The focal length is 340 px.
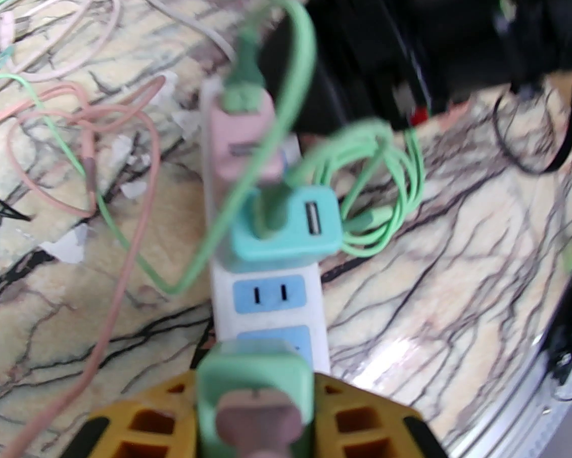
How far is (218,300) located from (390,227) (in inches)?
4.43

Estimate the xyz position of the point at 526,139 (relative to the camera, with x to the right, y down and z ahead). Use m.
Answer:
(0.258, -0.090, 0.273)

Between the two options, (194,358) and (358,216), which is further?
(358,216)

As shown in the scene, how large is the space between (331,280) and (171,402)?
13.3 centimetres

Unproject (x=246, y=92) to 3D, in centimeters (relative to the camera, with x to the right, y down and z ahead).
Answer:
(-1.3, -4.8, 11.2)

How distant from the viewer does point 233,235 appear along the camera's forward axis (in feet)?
0.365

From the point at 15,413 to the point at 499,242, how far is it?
1.190 feet

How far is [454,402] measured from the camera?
0.606 ft

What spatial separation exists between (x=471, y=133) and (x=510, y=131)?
6.8 centimetres

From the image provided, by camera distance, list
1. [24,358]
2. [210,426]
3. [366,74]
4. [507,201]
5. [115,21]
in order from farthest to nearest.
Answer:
1. [507,201]
2. [115,21]
3. [24,358]
4. [366,74]
5. [210,426]

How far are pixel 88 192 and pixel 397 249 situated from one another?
7.60 inches

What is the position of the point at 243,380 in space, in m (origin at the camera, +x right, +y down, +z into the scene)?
(-0.008, 0.032, 0.066)

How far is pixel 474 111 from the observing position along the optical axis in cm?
26.0

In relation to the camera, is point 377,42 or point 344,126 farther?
point 344,126

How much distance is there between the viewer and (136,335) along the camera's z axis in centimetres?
16.1

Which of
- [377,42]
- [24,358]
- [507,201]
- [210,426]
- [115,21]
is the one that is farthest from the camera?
[507,201]

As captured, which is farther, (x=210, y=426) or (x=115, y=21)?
(x=115, y=21)

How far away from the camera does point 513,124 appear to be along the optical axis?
273mm

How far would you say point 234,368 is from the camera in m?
0.066

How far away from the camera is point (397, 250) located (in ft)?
0.671

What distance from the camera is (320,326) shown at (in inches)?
5.85

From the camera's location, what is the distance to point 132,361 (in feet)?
0.514

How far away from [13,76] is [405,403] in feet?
1.209
